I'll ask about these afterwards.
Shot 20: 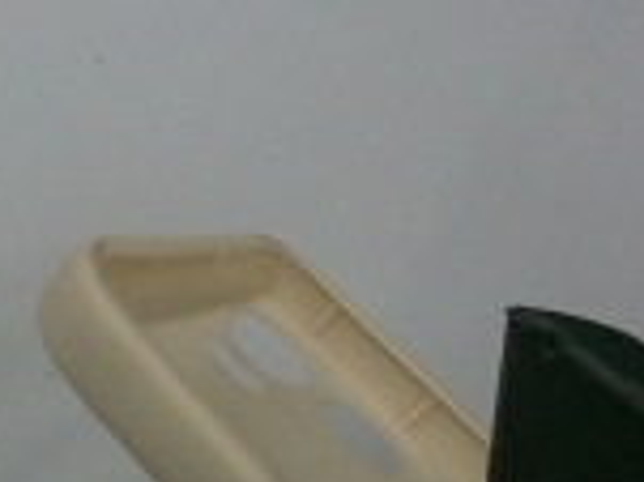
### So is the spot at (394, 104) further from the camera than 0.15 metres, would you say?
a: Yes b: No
a

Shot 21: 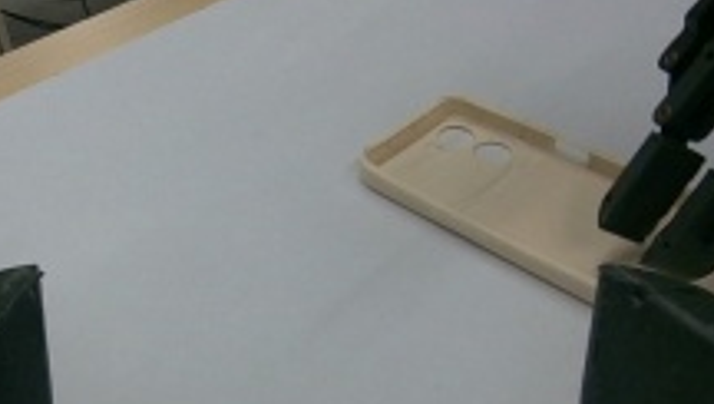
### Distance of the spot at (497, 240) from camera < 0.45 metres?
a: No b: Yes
b

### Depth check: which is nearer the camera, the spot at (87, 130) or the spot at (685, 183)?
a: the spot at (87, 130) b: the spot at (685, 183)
b

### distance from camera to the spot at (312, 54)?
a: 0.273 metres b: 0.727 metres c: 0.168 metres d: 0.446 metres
d

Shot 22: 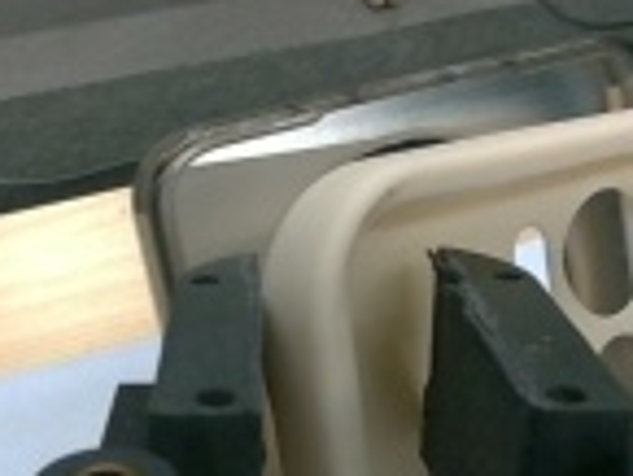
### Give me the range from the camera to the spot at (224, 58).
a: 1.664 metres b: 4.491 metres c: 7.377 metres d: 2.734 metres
a

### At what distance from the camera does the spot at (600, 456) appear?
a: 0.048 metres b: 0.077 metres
b

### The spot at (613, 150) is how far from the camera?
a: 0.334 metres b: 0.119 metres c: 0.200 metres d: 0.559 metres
b

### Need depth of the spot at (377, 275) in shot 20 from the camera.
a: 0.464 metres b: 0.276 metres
b

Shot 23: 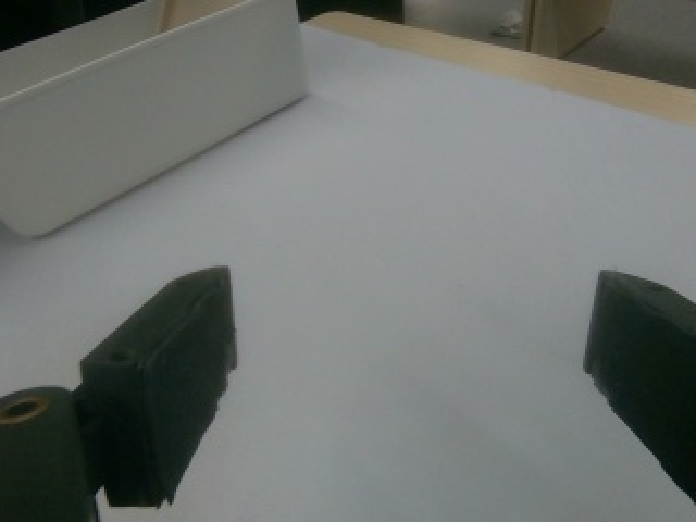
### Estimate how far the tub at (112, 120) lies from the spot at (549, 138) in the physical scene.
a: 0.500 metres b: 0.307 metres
b

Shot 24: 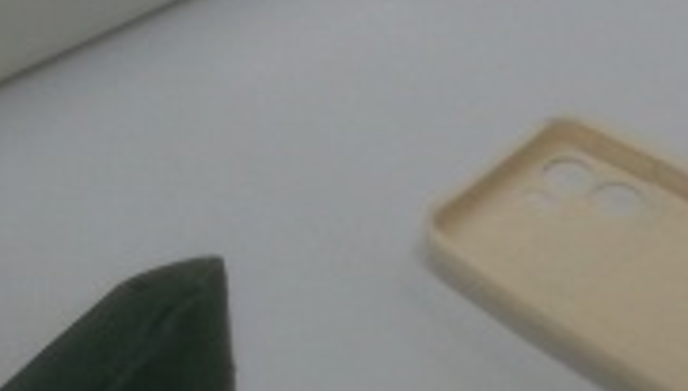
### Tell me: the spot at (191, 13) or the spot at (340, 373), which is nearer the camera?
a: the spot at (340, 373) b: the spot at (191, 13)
a

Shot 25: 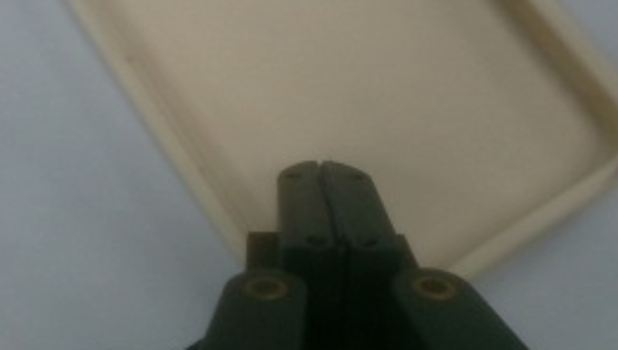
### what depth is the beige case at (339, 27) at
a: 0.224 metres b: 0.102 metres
b

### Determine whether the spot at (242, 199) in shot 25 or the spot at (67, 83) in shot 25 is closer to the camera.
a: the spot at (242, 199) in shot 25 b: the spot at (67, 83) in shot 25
a

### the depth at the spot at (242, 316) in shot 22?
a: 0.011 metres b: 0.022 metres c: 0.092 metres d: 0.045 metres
c

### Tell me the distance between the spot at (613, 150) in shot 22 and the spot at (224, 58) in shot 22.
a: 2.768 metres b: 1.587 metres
b

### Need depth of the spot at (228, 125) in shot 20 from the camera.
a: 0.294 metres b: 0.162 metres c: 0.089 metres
a

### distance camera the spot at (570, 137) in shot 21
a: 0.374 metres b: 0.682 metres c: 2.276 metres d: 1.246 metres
a

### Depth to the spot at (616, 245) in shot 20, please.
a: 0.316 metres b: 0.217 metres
a

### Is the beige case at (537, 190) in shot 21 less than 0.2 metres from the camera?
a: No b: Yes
a

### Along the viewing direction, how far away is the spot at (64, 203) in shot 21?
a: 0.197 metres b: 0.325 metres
b

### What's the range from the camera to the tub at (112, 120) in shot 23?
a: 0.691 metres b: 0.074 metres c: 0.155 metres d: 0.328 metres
d

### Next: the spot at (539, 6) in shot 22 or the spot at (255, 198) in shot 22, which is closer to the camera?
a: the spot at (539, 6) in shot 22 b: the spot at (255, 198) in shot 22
b

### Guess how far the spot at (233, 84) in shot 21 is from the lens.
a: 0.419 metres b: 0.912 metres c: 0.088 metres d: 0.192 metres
a

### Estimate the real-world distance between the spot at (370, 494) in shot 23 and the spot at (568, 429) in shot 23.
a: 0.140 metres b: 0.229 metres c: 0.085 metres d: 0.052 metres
c

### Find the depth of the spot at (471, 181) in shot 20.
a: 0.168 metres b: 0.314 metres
b

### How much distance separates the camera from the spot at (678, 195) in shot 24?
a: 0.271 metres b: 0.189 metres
a

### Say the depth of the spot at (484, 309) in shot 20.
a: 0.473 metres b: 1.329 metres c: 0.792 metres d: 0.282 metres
d

